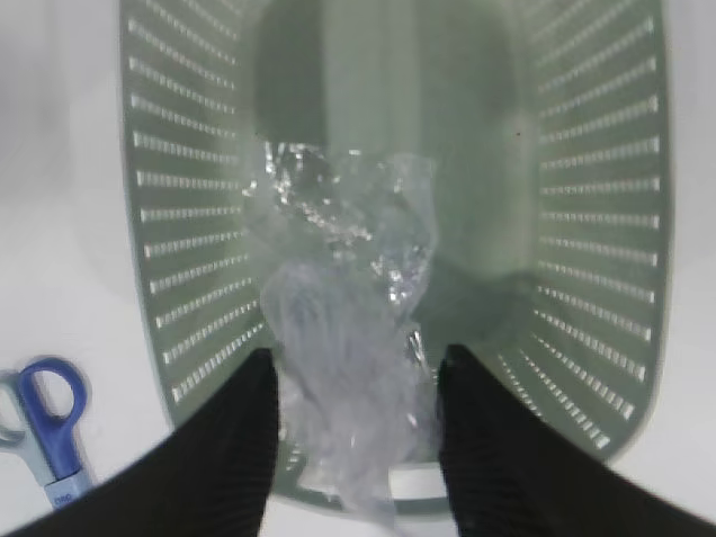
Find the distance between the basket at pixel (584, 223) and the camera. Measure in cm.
Approximately 20.8 cm

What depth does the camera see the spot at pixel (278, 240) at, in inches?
Approximately 9.6 in

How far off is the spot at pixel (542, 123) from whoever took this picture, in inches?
Approximately 9.4 in

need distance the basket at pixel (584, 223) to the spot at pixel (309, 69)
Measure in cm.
Approximately 13.5 cm

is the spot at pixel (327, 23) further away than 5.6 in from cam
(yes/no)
Yes

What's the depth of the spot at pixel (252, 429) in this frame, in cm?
Approximately 9.6 cm

